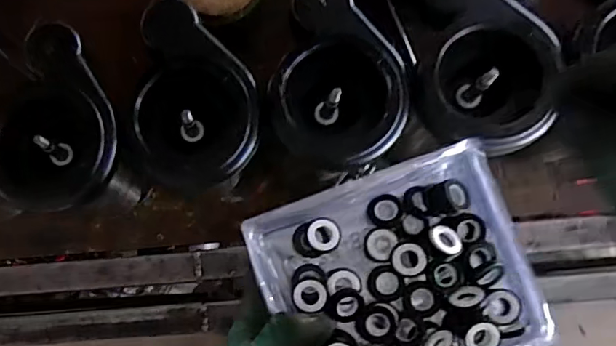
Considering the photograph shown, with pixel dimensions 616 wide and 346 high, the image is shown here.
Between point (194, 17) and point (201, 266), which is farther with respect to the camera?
point (201, 266)

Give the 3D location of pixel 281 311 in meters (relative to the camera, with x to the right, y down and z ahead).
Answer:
(-0.019, 0.093, 0.350)

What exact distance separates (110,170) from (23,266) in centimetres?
24.1

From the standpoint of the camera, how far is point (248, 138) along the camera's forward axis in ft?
1.51

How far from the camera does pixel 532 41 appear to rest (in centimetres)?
48.7

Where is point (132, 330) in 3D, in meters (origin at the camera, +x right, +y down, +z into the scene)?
(-0.204, 0.183, 0.580)

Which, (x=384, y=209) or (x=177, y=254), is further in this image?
(x=177, y=254)

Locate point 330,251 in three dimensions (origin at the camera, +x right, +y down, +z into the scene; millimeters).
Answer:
(14, 57, 385)

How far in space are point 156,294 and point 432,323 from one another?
0.98 metres

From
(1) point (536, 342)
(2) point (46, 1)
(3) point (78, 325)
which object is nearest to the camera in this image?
(1) point (536, 342)

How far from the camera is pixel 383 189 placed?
393mm

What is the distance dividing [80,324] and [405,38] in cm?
50.8

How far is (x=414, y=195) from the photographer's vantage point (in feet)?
1.30

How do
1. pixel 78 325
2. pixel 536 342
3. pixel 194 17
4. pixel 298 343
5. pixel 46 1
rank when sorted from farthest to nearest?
pixel 46 1 > pixel 78 325 > pixel 194 17 > pixel 536 342 > pixel 298 343

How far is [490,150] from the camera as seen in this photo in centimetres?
48.0

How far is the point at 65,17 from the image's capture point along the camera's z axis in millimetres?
674

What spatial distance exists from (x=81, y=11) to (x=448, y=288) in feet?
1.91

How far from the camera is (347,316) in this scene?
37.2 centimetres

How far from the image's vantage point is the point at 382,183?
1.289 feet

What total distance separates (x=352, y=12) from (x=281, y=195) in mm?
241

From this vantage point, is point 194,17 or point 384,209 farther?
point 194,17

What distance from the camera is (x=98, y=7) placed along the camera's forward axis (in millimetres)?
703

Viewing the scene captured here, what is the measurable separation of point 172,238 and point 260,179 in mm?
126
